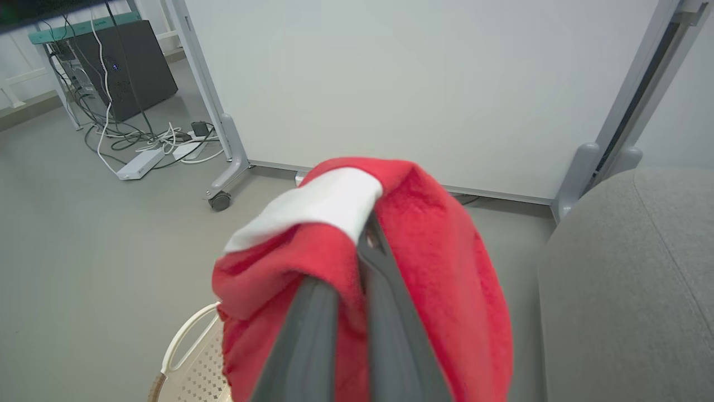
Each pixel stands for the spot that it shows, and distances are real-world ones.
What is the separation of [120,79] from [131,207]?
1237mm

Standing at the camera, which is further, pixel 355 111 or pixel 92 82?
pixel 92 82

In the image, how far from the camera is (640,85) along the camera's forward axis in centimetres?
46.3

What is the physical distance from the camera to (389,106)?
2.120 ft

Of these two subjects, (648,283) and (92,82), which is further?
(92,82)

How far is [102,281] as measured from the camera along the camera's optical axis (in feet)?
2.22

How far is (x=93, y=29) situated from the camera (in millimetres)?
1425

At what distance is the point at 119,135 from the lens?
1.44 meters

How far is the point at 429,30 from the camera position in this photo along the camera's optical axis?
20.53 inches

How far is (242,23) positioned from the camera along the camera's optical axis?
24.97 inches

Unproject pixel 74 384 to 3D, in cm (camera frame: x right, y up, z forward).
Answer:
(-54.9, -36.0, 49.0)

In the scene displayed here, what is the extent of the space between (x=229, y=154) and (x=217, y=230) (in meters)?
0.42

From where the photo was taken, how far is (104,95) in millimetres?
1527

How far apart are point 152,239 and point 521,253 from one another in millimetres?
1008

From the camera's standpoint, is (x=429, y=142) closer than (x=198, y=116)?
Yes

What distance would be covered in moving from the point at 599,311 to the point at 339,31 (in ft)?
2.10

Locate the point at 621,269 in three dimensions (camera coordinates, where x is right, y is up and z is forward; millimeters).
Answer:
(274, -70, 264)

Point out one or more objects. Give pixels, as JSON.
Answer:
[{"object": "clothing", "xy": [435, 268]}]
